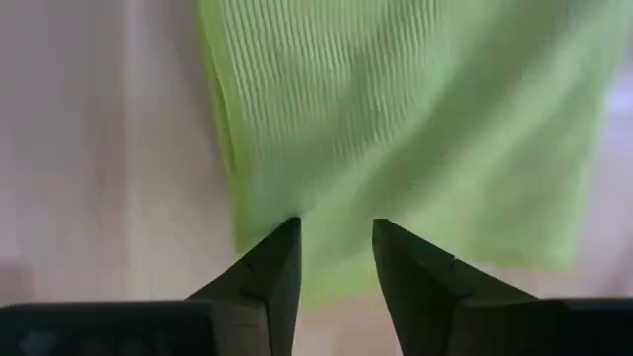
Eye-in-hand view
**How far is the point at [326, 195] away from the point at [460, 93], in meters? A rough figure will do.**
0.06

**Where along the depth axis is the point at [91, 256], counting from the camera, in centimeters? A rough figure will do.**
12

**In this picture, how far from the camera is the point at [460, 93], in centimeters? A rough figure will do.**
12

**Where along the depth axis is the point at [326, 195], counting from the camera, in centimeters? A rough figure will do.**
12

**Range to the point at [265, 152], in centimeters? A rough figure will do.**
11

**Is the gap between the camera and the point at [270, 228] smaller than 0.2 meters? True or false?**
true

